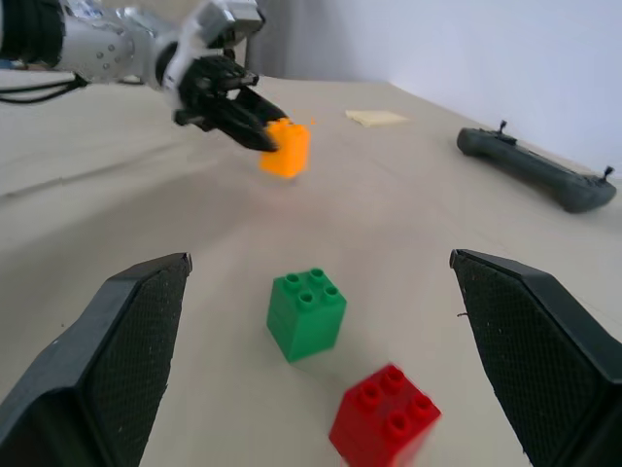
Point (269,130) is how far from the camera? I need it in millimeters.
It's about 354 mm away.
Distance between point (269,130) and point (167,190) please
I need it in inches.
I get 4.3 in.
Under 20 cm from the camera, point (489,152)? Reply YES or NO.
NO.
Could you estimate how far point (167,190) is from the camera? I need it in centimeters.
It's roughly 35.1 cm from the lens.
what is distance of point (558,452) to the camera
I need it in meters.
Depth: 0.063 m.
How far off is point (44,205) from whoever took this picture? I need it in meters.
Roughly 0.301 m from the viewpoint.
